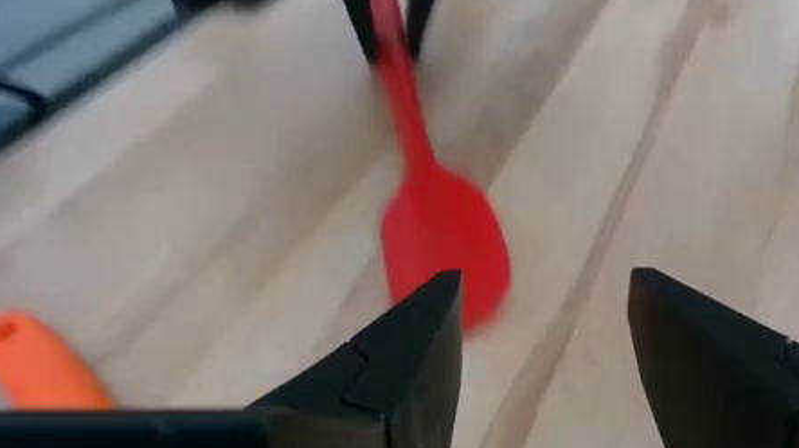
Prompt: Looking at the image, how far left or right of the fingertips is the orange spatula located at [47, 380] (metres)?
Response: 0.131 metres to the left.

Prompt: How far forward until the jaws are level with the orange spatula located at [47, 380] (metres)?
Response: 0.033 metres.

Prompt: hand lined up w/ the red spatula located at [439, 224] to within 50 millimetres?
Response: Yes.

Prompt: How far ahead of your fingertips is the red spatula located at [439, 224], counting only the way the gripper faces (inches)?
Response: 3.2 inches.

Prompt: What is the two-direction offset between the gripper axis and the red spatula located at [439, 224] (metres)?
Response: 0.027 metres to the left and 0.022 metres down.

